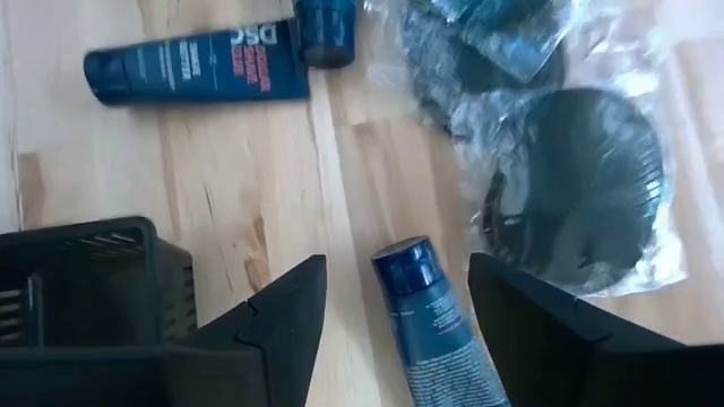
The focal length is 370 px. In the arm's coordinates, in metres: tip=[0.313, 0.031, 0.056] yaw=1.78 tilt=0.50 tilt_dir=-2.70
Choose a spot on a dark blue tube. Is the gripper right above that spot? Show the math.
Dark blue tube: pixel (230, 66)
Spot straight below the gripper: (408, 261)
Offset right in the picture ~ -0.086 m
Offset up in the picture ~ 0.094 m
Picture right, in the arm's axes = (cos(yaw), sin(yaw)) = (cos(1.78), sin(1.78)) = (-0.208, 0.978)
Picture up, in the arm's axes = (-sin(yaw), cos(yaw)) = (-0.978, -0.208)
Move = offset right * picture right + offset up * picture up = -0.086 * (-0.208, 0.978) + 0.094 * (-0.978, -0.208) = (-0.074, -0.104) m
Target = tip + move = (0.313, 0.031) + (-0.074, -0.104) = (0.239, -0.073) m
Length of the move = sqrt((-0.074)**2 + (-0.104)**2) = 0.128 m
Lined up (within 0.02 m)? 0.128 >= 0.02, so no
